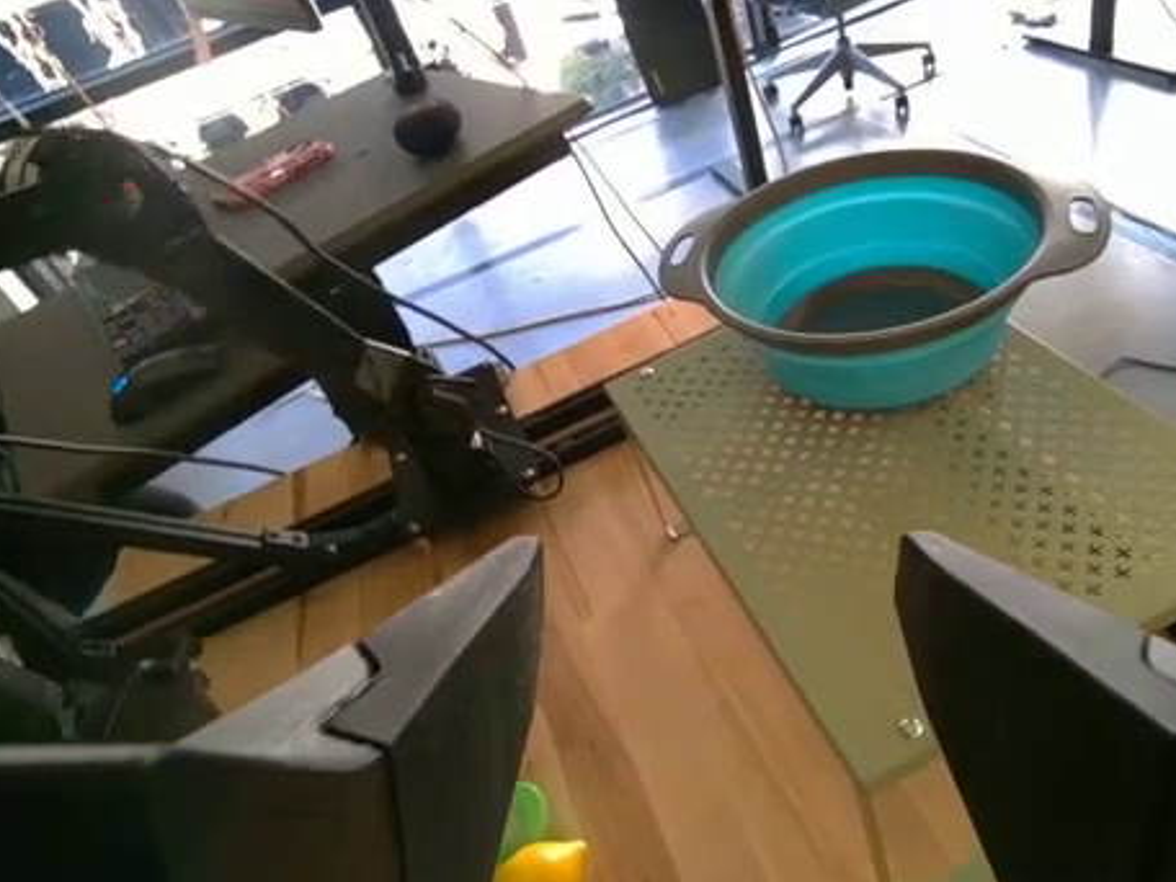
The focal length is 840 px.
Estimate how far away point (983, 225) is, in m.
0.500
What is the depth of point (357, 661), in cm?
6.9
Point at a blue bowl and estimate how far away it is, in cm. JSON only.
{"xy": [906, 238], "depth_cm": 54.5}
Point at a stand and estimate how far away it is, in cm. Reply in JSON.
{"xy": [1146, 70], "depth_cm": 285.2}
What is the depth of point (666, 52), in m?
3.451
